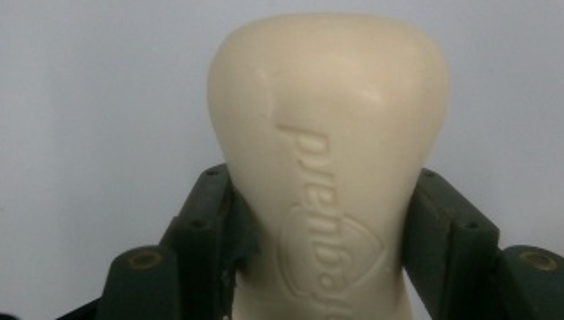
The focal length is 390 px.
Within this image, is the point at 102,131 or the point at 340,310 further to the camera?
the point at 102,131

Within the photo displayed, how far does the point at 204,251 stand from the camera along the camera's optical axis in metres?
0.070

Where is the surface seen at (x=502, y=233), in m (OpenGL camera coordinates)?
(0.091, -0.030, -0.159)

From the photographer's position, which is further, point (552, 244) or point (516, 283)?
point (552, 244)

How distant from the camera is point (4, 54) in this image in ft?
0.585

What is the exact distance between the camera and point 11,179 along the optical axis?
6.69 inches

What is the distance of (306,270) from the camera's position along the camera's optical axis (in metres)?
0.078

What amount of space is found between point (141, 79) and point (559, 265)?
164 millimetres

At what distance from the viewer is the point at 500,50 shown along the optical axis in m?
0.169

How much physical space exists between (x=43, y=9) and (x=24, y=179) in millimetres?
80

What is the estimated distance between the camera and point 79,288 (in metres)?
0.162

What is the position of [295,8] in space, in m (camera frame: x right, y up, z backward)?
(0.006, 0.069, -0.177)

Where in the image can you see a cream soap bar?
[327,192]

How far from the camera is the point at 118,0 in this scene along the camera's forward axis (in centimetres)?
18.0

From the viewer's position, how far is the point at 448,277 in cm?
7.2

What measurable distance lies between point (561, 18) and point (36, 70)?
23.6cm

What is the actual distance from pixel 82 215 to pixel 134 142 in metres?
0.039
